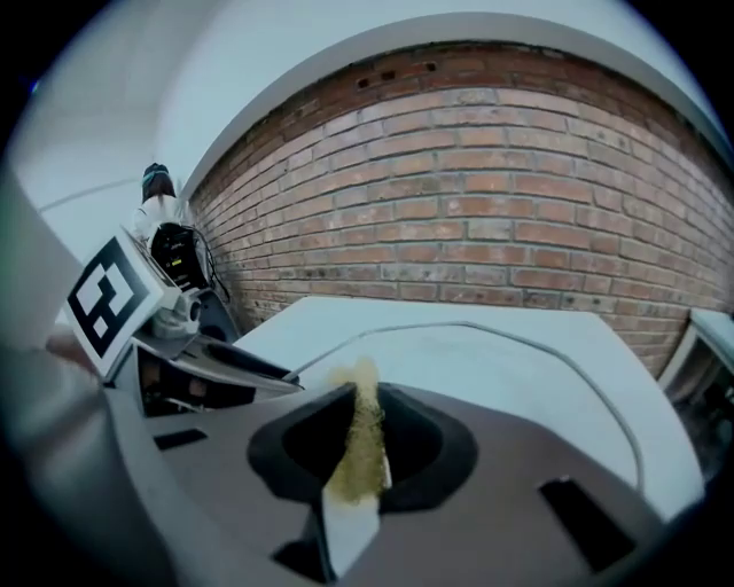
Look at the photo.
How much greater is the camera distance to pixel column 481, row 350 than to pixel column 492, row 366?
(A) 3.2 cm
(B) 7.0 cm
Answer: (A) 3.2 cm
How far into the scene is pixel column 410, row 241, counting from the camera?
(A) 12.4 cm
(B) 45.5 cm
(C) 23.8 cm
Answer: (B) 45.5 cm
Is pixel column 320, row 364 in front of pixel column 381, row 217, as seen from the camera?
(A) No
(B) Yes
Answer: (B) Yes
Find the depth of pixel column 414, row 322.
(A) 8.5 cm
(B) 17.0 cm
(C) 33.7 cm
Answer: (C) 33.7 cm
What's the length of the vector from pixel column 481, row 350 to pixel column 410, row 241?
(A) 32.6 cm
(B) 147.9 cm
(C) 15.3 cm
(D) 69.4 cm
Answer: (A) 32.6 cm
